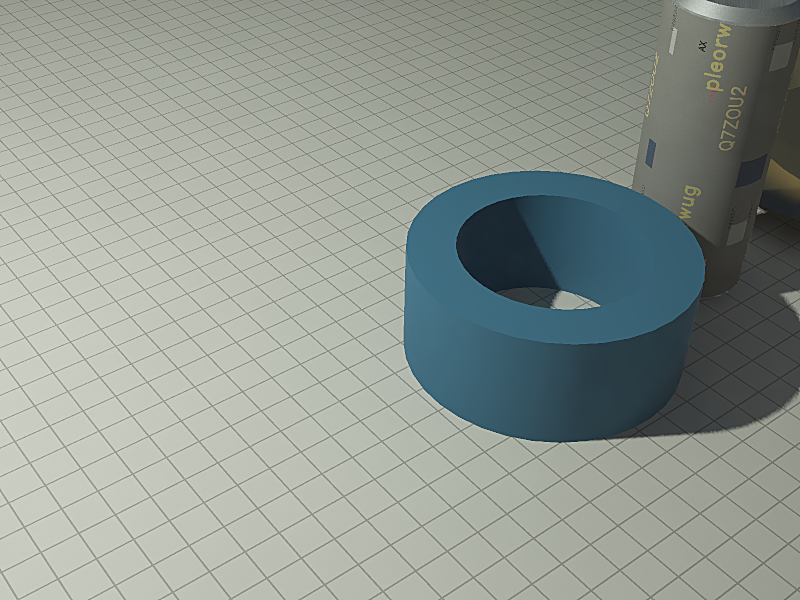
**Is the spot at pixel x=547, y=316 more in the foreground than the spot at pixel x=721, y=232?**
yes

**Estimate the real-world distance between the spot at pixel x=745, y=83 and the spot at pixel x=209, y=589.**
approximately 0.263 metres

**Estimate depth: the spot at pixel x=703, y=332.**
approximately 0.462 metres

